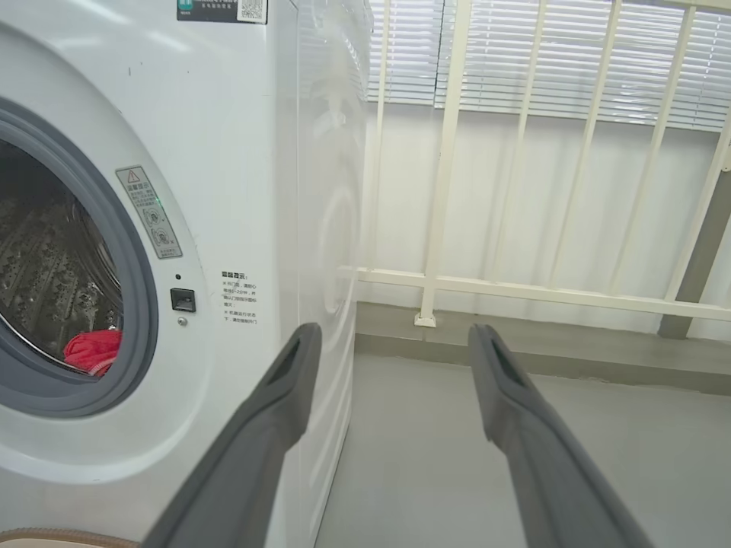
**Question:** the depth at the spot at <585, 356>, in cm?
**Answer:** 109.2 centimeters.

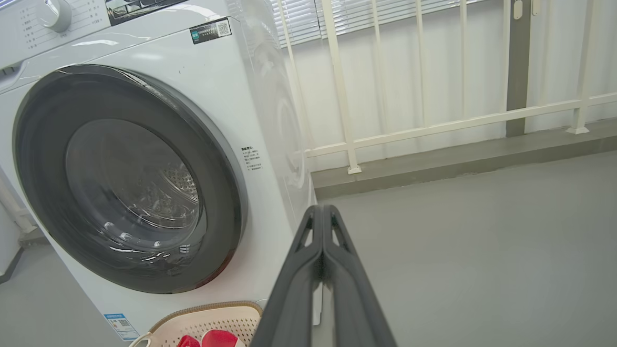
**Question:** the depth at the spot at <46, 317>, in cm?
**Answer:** 91.7 centimeters.

